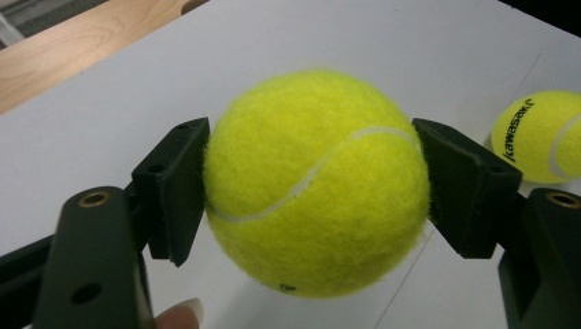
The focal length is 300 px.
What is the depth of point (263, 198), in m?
0.077
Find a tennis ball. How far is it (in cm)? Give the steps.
Position in the image: (537, 126)
Opposite edges: (536, 93), (536, 181)
Size in the image = 181 − 93 = 88 px
True size ≈ 6.1 cm
Distance from the camera = focal length × true size ÷ size in the image = 300 × 6.1 ÷ 88 = 20.8 cm
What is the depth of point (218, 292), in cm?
17.7
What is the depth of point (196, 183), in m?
0.094
